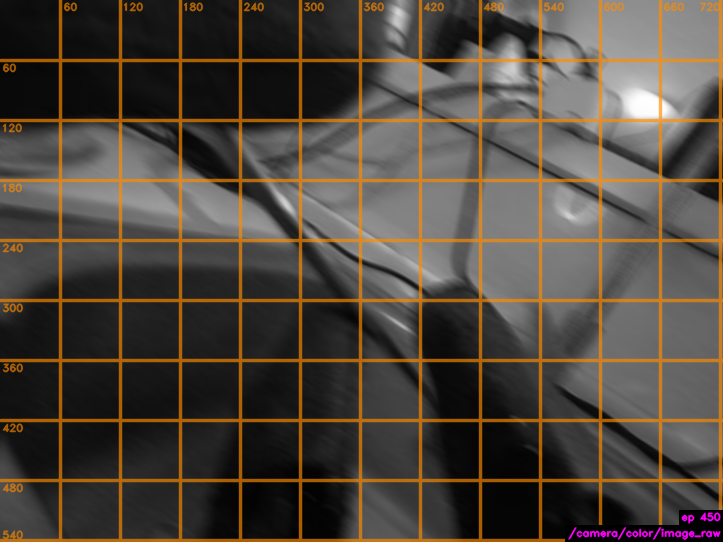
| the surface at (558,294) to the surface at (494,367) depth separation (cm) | 39.5 |
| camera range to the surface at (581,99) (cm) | 43.5 |
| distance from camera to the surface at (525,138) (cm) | 47.1 |
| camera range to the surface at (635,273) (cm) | 44.5 |
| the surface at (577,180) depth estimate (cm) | 45.2 |
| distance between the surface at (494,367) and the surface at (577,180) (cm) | 44.4 |
